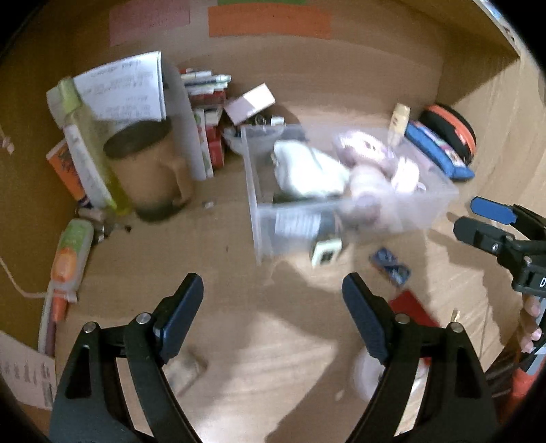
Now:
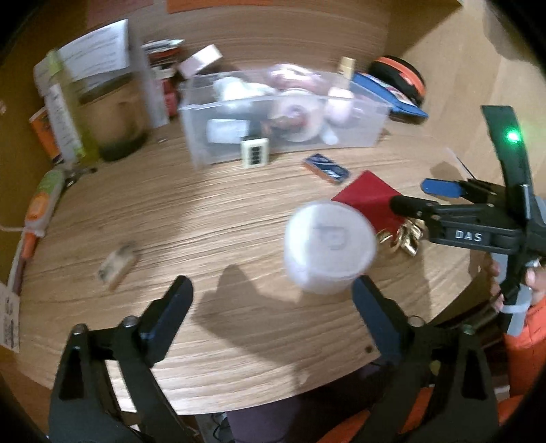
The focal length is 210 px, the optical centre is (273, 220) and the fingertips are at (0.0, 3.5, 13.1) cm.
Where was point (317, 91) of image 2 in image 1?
[387, 170]
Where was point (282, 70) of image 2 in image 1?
[351, 139]
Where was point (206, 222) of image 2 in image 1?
[275, 333]
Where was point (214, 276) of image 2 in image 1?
[285, 394]
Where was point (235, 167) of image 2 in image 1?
[302, 264]
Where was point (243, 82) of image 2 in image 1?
[311, 154]
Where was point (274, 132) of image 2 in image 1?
[345, 225]
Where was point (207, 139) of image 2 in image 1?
[274, 233]
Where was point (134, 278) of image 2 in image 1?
[202, 388]
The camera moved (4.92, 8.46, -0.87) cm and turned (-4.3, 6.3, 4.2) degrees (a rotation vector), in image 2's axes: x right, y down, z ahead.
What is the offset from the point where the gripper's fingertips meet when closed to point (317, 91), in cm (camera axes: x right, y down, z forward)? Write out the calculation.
In image 1: (387, 170)
Lens distortion: too large to triangulate
Estimated depth ~ 23.2 cm
Right of the camera ~ 5.8 cm
Down from the camera ~ -16.9 cm
From the fingertips = (right, down, depth) - fingertips = (5.8, -16.9, 23.2) - (0.0, 3.5, 13.1) = (5.8, -20.4, 10.1) cm
Would closing now pinch that exact spot? no
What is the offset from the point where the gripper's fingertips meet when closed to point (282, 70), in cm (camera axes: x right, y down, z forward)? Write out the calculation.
In image 1: (351, 139)
Lens distortion: too large to triangulate
Estimated depth ~ 22.2 cm
Right of the camera ~ 1.2 cm
Down from the camera ~ -19.5 cm
From the fingertips = (right, down, depth) - fingertips = (1.2, -19.5, 22.2) - (0.0, 3.5, 13.1) = (1.2, -23.0, 9.1) cm
Would closing now pinch that exact spot? no
